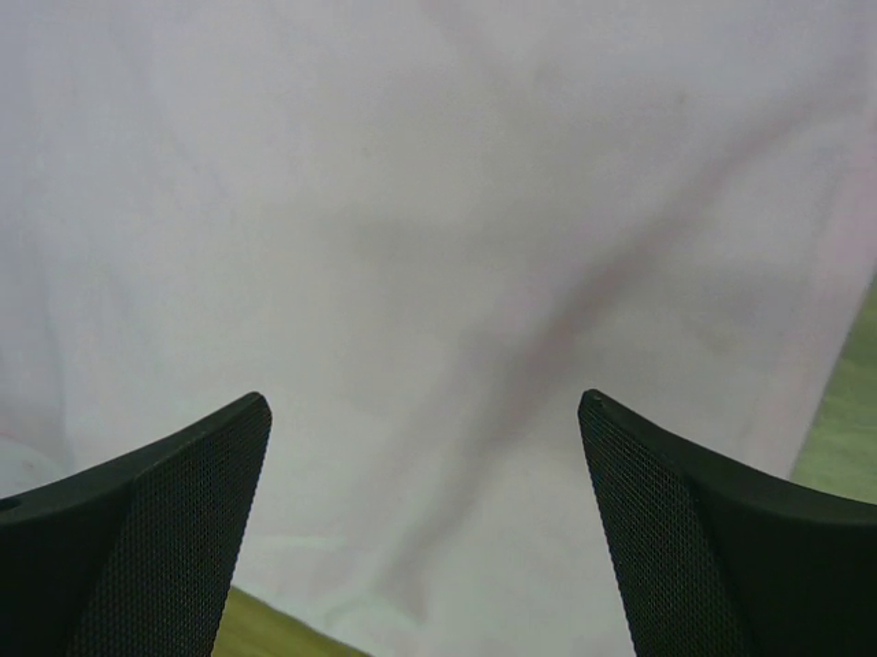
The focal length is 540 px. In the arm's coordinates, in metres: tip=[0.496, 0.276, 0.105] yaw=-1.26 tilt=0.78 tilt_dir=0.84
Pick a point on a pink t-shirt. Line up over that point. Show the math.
Pink t-shirt: at (452, 205)
Spot straight below the gripper: (516, 339)
Offset right in the image ≈ -0.027 m
Offset up in the image ≈ 0.054 m
Image right, in the arm's axes = (cos(yaw), sin(yaw)) = (cos(-1.26), sin(-1.26)) = (0.306, -0.952)
Image up, in the arm's axes = (-sin(yaw), cos(yaw)) = (0.952, 0.306)
Move = offset right × image right + offset up × image up = -0.027 × (0.306, -0.952) + 0.054 × (0.952, 0.306) = (0.043, 0.042) m
Target = tip + move = (0.496, 0.276) + (0.043, 0.042) = (0.539, 0.318) m
Length of the move = √(0.043² + 0.042²) = 0.060 m
Lined up before moving (within 0.02 m)? 0.060 ≥ 0.02, so no
